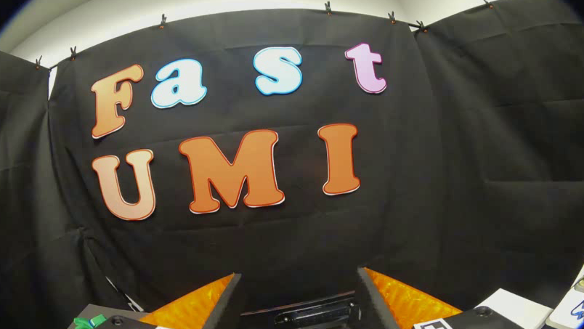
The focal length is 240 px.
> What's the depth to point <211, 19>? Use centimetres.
Estimated at 85.8 centimetres.
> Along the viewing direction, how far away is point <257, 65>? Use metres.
0.889 metres.
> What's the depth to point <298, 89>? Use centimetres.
Roughly 91.3 centimetres.
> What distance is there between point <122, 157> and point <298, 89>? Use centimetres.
My estimate is 79.8 centimetres.
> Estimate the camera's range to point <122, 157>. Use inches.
I'd estimate 31.9 inches.
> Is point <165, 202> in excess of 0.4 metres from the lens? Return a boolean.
true
